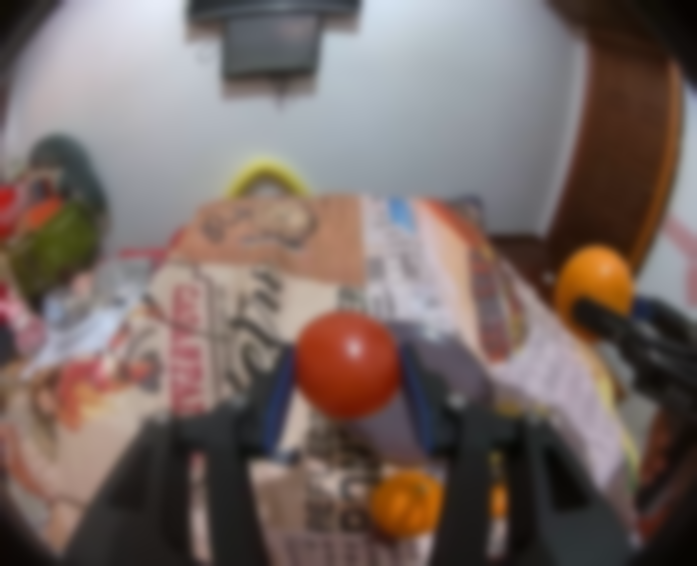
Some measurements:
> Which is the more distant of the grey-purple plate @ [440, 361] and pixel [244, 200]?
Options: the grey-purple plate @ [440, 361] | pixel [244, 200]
pixel [244, 200]
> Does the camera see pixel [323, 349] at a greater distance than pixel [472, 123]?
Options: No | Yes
No
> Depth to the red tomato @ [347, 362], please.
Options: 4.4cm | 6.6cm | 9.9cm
9.9cm
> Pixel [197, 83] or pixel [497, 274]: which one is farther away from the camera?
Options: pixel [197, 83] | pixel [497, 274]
pixel [197, 83]
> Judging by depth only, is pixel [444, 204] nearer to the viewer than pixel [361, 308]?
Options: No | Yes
No
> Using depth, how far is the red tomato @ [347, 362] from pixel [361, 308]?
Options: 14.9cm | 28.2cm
28.2cm
